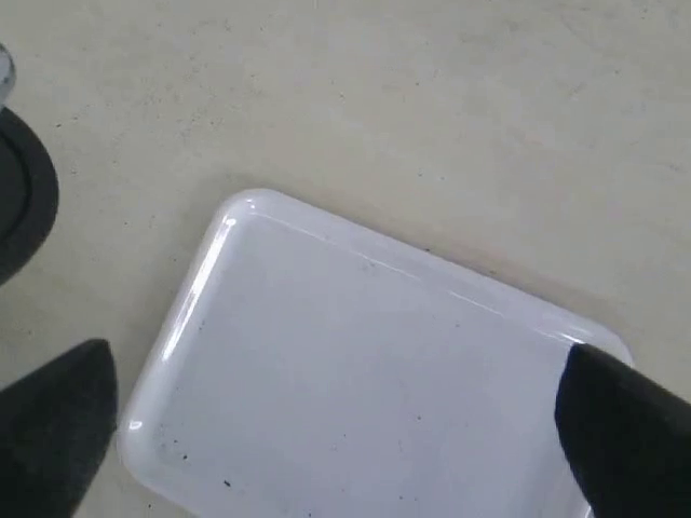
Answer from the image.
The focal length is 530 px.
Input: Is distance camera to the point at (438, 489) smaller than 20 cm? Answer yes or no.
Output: no
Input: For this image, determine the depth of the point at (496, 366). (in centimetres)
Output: 30.4
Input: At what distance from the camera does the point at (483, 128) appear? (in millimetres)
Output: 325
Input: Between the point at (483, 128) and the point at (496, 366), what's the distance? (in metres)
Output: 0.141
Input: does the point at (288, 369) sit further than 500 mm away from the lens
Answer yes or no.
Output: no
